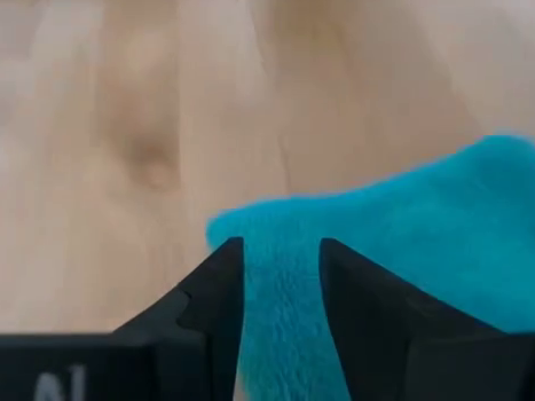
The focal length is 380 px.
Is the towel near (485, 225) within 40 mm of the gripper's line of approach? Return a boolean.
false
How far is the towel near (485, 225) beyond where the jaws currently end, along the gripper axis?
3.5 cm
